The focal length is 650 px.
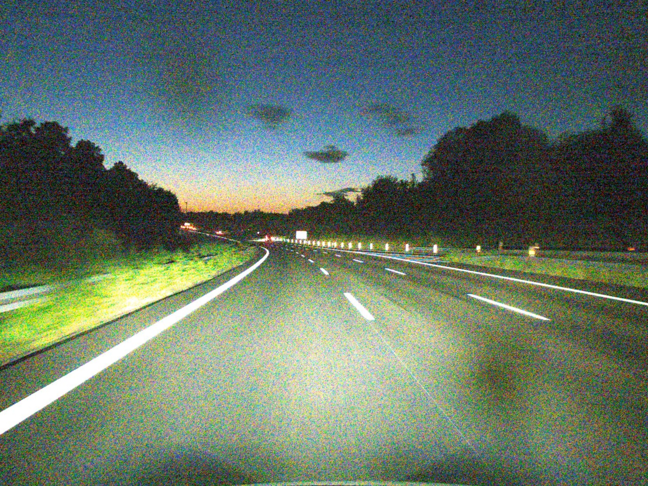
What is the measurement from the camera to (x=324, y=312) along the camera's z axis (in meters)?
14.1

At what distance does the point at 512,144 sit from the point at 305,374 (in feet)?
238

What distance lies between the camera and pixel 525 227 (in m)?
62.3

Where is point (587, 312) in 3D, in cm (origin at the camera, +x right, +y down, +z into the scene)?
(592, 150, 1468)

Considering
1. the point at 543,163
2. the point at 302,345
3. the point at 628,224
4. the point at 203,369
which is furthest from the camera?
the point at 543,163

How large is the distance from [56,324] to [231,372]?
15.9 feet

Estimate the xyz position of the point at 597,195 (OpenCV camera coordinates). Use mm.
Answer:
(21362, -3527, 50956)

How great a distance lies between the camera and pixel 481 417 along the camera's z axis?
585 centimetres

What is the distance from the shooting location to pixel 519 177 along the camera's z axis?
64.1 metres

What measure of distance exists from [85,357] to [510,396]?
5336mm

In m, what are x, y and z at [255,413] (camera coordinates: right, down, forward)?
(-0.61, 1.46, 5.87)

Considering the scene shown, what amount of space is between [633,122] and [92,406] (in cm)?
6507

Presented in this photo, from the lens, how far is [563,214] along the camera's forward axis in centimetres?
5399

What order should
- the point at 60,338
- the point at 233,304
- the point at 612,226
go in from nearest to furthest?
1. the point at 60,338
2. the point at 233,304
3. the point at 612,226

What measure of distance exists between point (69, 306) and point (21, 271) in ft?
3.33

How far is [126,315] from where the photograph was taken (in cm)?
1390

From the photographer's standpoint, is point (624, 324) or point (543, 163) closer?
point (624, 324)

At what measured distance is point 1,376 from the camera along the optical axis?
7179 millimetres

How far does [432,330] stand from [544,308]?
16.9 ft

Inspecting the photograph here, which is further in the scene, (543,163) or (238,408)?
(543,163)

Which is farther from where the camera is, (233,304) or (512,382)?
(233,304)

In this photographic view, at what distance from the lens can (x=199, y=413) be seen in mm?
5817

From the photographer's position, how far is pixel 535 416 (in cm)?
581
